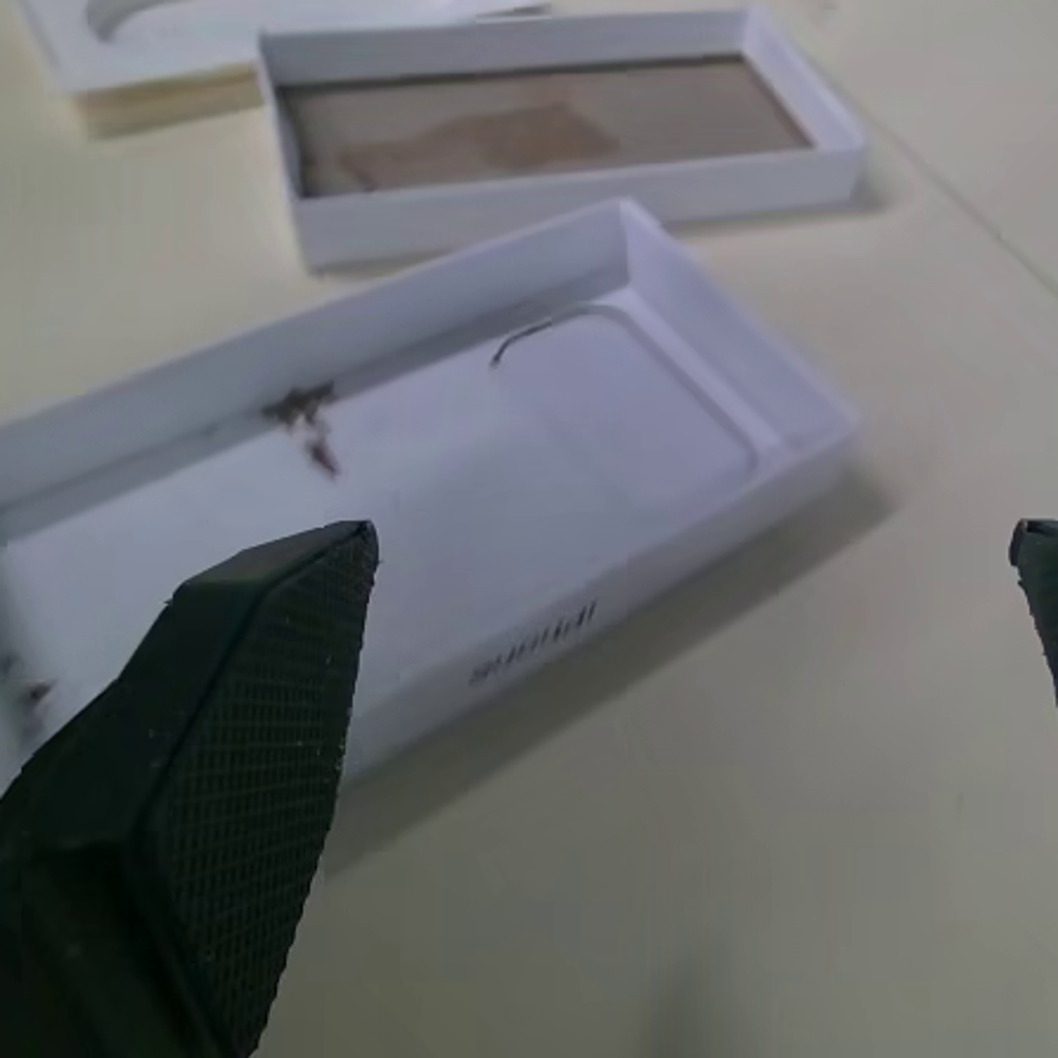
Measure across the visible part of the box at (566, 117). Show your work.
Real size: about 18.6 cm
Endpoints: (279, 153), (827, 85)
Size in pixels = sqrt((827 - 279)^2 + (153 - 85)^2) = 552 px
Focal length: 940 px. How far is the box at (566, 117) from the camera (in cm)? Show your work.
Depth = focal length * real size / size in pixels = 940 * 18.6 / 552 = 31.7 cm
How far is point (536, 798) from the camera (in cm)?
17.5
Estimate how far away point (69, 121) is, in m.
0.29
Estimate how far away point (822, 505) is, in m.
0.23
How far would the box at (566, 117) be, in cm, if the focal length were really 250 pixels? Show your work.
Depth = focal length * real size / size in pixels = 250 * 18.6 / 552 = 8.4 cm
